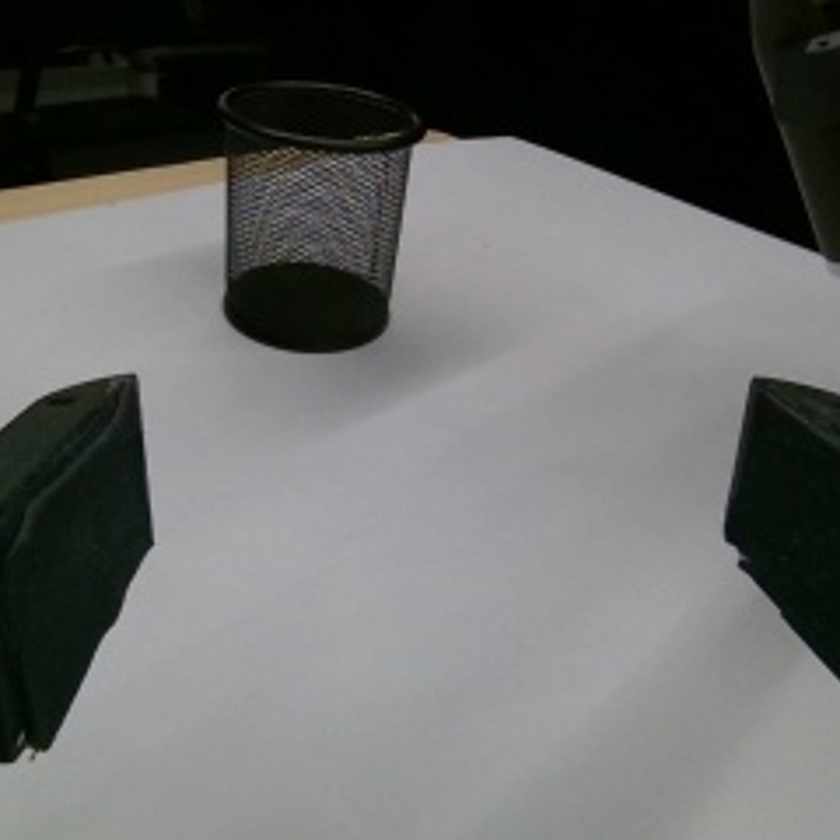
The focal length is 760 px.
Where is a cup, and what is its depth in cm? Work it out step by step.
Pixel: (306, 264)
Edges: (322, 85), (322, 351)
Apparent size = 351 - 85 = 266 px
Physical size ≈ 12.6 cm
Distance = focal length · physical size / apparent size = 760 · 12.6 / 266 = 36.0 cm
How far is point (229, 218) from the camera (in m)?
0.341
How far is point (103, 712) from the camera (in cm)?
20.0
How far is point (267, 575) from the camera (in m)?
0.244
